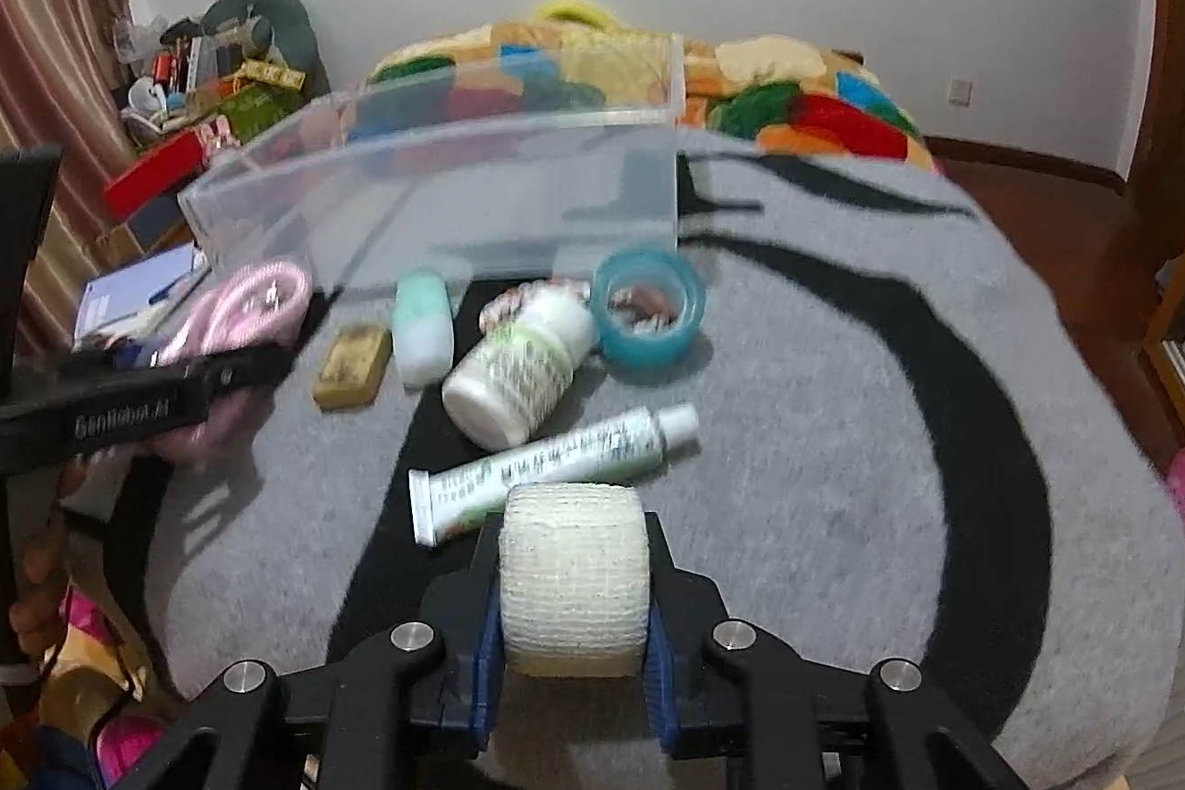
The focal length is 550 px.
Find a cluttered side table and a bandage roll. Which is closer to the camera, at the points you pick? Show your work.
Cluttered side table: pixel (217, 70), depth: about 133.8 cm
Bandage roll: pixel (575, 575), depth: about 9.0 cm
Depths: 9.0 < 133.8
Closer: bandage roll
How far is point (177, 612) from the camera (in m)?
0.141
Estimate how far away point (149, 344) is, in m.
0.216
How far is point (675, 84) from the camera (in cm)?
20.4
